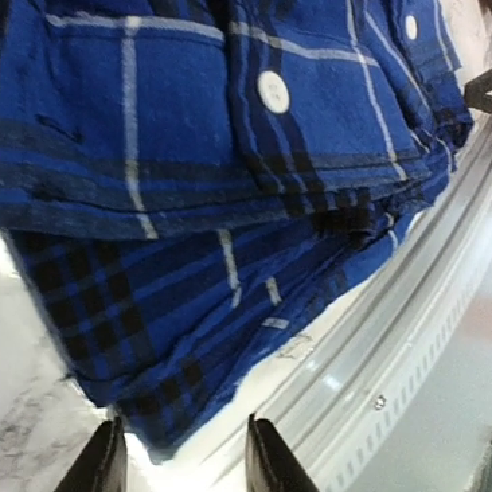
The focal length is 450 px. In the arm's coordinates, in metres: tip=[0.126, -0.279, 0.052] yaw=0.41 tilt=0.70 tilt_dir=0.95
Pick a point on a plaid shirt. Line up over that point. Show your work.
Plaid shirt: pixel (187, 215)
Spot straight below the gripper: (124, 392)
Gap right in the picture ≈ 0.019 m
Gap up in the picture ≈ 0.048 m
Picture right, in the arm's axes = (cos(yaw), sin(yaw)) = (cos(0.41), sin(0.41)) = (0.917, 0.399)
Picture up, in the arm's axes = (-sin(yaw), cos(yaw)) = (-0.399, 0.917)
Move = gap right × picture right + gap up × picture up = 0.019 × (0.917, 0.399) + 0.048 × (-0.399, 0.917) = (-0.002, 0.052) m
Target = tip + move = (0.126, -0.279) + (-0.002, 0.052) = (0.124, -0.227) m
Distance to move = √((-0.002)² + 0.052²) = 0.052 m
Lined up to begin with (within 0.02 m)? 0.052 ≥ 0.02, so no
